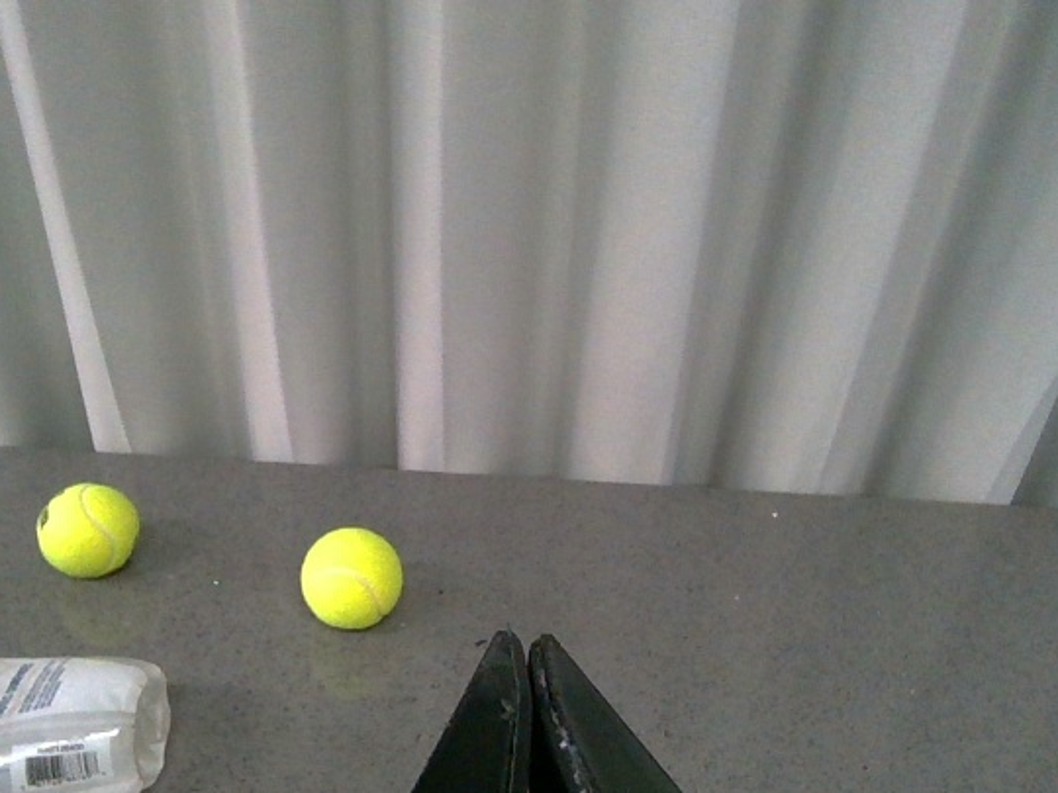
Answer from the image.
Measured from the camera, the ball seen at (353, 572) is 51 cm away.
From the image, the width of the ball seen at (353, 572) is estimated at 7 cm.
